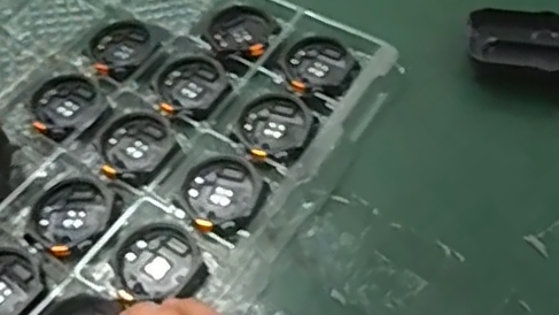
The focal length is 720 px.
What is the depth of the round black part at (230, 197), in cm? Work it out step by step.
Endpoints: (180, 192), (268, 192)
Real span ≈ 5.4 cm
Span in the image = 268 − 180 = 88 px
Depth = focal length × real span ÷ span in the image = 720 × 5.4 ÷ 88 = 44.2 cm
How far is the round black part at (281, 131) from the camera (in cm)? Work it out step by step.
Endpoints: (236, 126), (315, 126)
Real span ≈ 5.2 cm
Span in the image = 315 − 236 = 79 px
Depth = focal length × real span ÷ span in the image = 720 × 5.2 ÷ 79 = 47.4 cm
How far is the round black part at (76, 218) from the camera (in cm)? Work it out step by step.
Endpoints: (100, 183), (40, 248)
Real span ≈ 5.3 cm
Span in the image = √((100 − 40)² + (248 − 183)²) = 88 px
Depth = focal length × real span ÷ span in the image = 720 × 5.3 ÷ 88 = 43.4 cm
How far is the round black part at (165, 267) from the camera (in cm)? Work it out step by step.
Endpoints: (111, 263), (205, 263)
Real span ≈ 5.4 cm
Span in the image = 205 − 111 = 94 px
Depth = focal length × real span ÷ span in the image = 720 × 5.4 ÷ 94 = 41.4 cm
